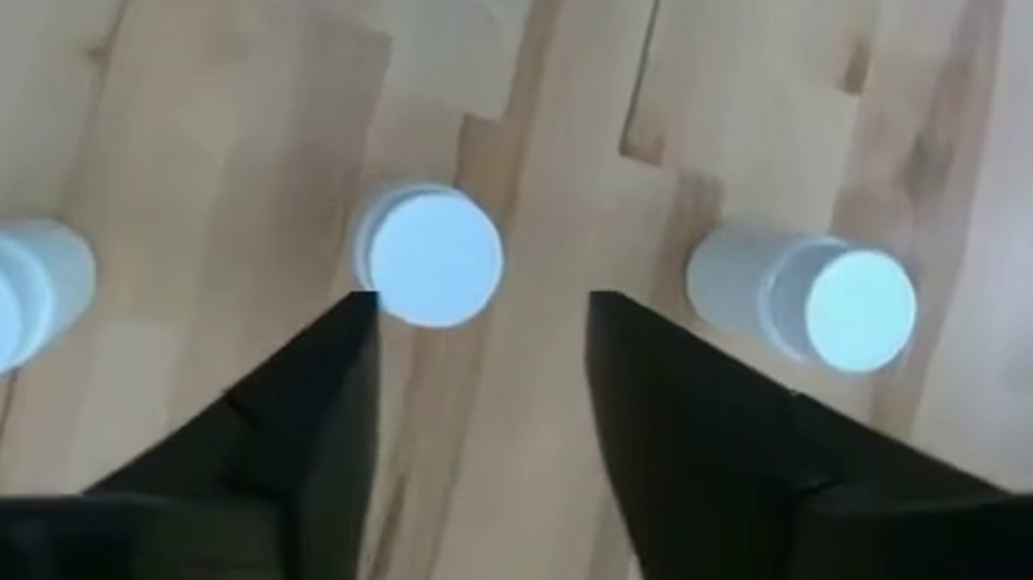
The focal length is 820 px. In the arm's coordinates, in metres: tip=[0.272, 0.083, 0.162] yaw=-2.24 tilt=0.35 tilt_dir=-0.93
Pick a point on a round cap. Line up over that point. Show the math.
Round cap: pixel (431, 254)
Going straight down, the gripper lands at: (427, 256)
Error right in the image ≈ 0.001 m
Error up in the image ≈ 0.001 m
Image right, in the arm's axes = (cos(yaw), sin(yaw)) = (cos(-2.24), sin(-2.24)) = (-0.620, -0.784)
Image up, in the arm's axes = (-sin(yaw), cos(yaw)) = (0.784, -0.620)
Move = error right × image right + error up × image up = 0.001 × (-0.620, -0.784) + 0.001 × (0.784, -0.620) = (0.000, -0.001) m
New position = tip + move = (0.272, 0.083) + (0.000, -0.001) = (0.272, 0.082) m
Distance to move = √(0.000² + (-0.001)²) = 0.001 m
Lined up already (within 0.02 m)? 0.001 < 0.02, so yes
